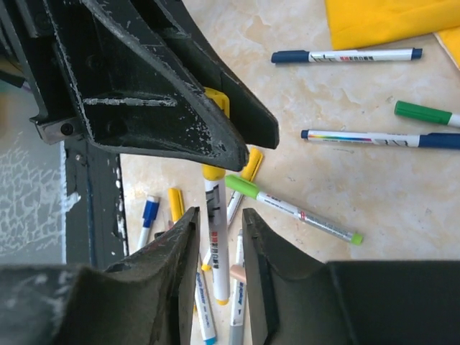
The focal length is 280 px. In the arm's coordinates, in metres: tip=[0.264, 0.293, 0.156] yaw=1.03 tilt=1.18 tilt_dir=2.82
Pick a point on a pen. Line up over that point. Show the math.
Pen: pixel (233, 181)
Going straight down, the gripper lands at: (222, 213)
Error right in the picture ≈ -0.052 m, ignoring height (the point only appears right of the landing spot because of the viewpoint)
Error up in the picture ≈ 0.048 m
Picture right, in the arm's axes = (cos(yaw), sin(yaw)) = (cos(1.03), sin(1.03)) = (0.515, 0.857)
Picture up, in the arm's axes = (-sin(yaw), cos(yaw)) = (-0.857, 0.515)
Move = error right * picture right + error up * picture up = -0.052 * (0.515, 0.857) + 0.048 * (-0.857, 0.515) = (-0.068, -0.020) m
Target = tip + move = (0.264, 0.293) + (-0.068, -0.020) = (0.196, 0.273) m
Length of the move = sqrt((-0.068)^2 + (-0.020)^2) = 0.071 m
Lined up already (within 0.02 m)? 0.071 >= 0.02, so no
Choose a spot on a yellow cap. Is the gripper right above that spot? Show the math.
Yellow cap: pixel (176, 203)
Going straight down, the gripper lands at: (222, 213)
Error right in the picture ≈ -0.134 m
Error up in the picture ≈ 0.033 m
Picture right, in the arm's axes = (cos(yaw), sin(yaw)) = (cos(1.03), sin(1.03)) = (0.515, 0.857)
Picture up, in the arm's axes = (-sin(yaw), cos(yaw)) = (-0.857, 0.515)
Move = error right * picture right + error up * picture up = -0.134 * (0.515, 0.857) + 0.033 * (-0.857, 0.515) = (-0.097, -0.098) m
Target = tip + move = (0.264, 0.293) + (-0.097, -0.098) = (0.167, 0.195) m
Length of the move = sqrt((-0.097)^2 + (-0.098)^2) = 0.138 m
Lined up (within 0.02 m)? 0.138 >= 0.02, so no
